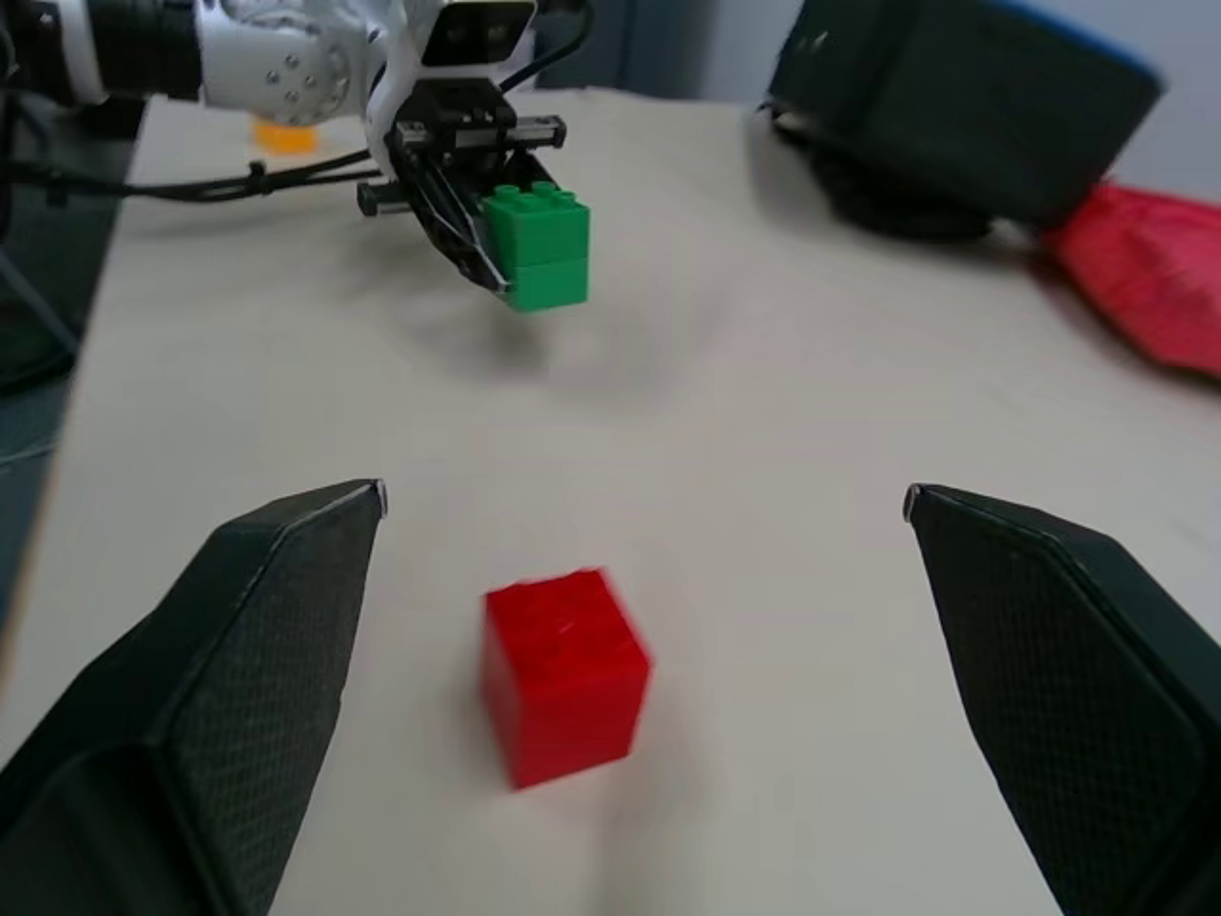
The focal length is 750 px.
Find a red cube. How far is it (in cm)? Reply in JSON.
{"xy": [565, 666], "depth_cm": 16.3}
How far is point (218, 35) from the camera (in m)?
0.33
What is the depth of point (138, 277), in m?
0.34
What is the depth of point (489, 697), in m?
0.19
